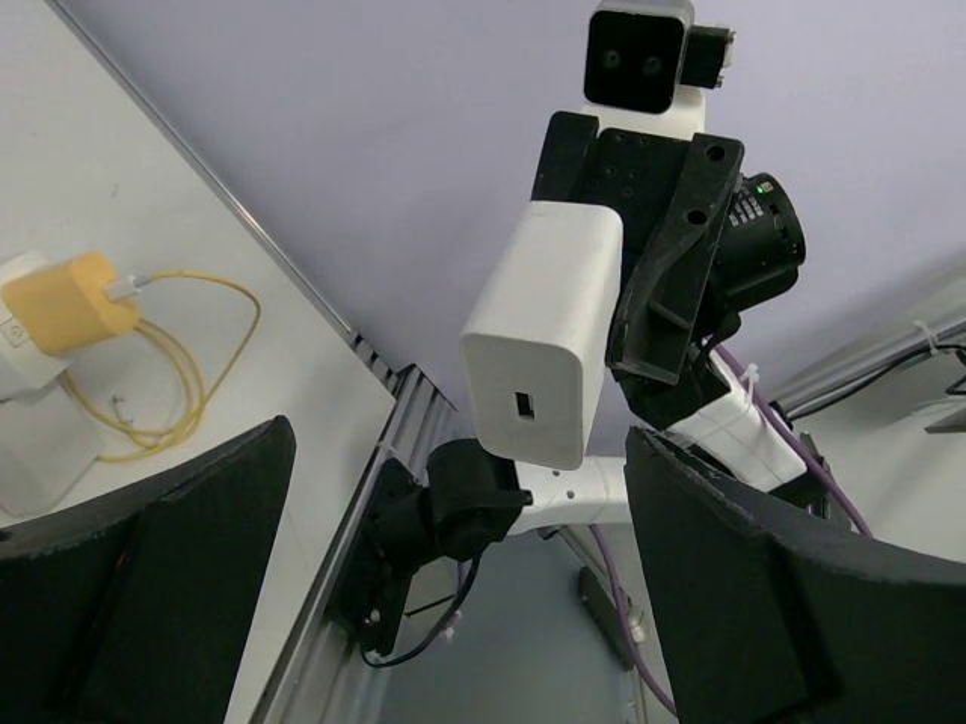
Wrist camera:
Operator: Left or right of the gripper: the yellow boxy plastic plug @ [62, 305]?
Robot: Left, as far as I can tell.
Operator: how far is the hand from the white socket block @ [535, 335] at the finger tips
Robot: 3.3 centimetres in a straight line.
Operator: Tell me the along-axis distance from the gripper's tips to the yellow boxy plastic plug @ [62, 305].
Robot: That'd be 12.3 centimetres.
